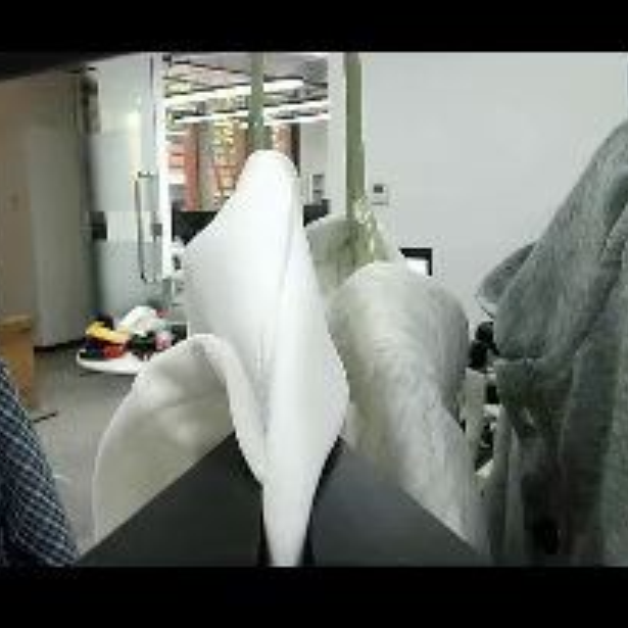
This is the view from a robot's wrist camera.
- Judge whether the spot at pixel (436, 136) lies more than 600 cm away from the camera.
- No
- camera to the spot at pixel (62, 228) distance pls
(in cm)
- 437.5 cm
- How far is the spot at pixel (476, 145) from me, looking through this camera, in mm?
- 2926 mm
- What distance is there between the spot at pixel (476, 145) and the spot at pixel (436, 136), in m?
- 0.167 m
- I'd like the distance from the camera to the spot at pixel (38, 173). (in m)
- 4.320 m
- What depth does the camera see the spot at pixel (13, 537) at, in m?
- 0.771 m
